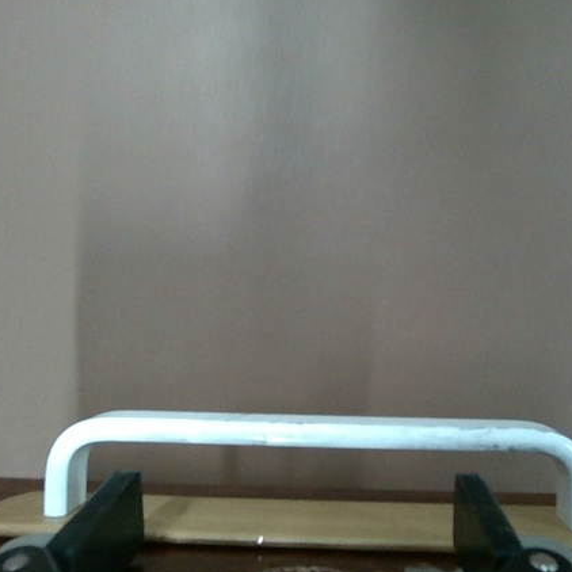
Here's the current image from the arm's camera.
is the white handle on the gripper's right side
no
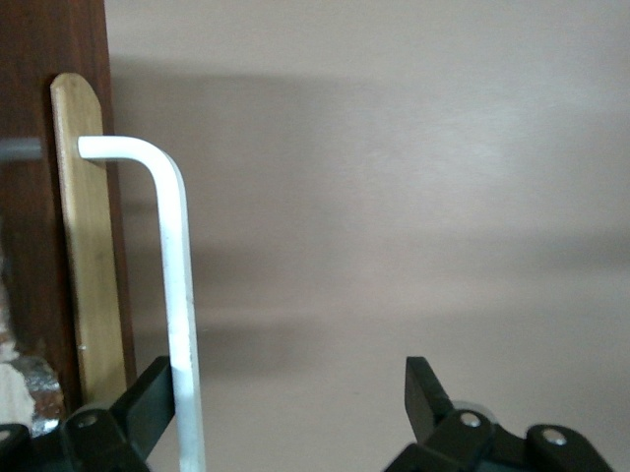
is the white bar handle on the gripper's right side
no
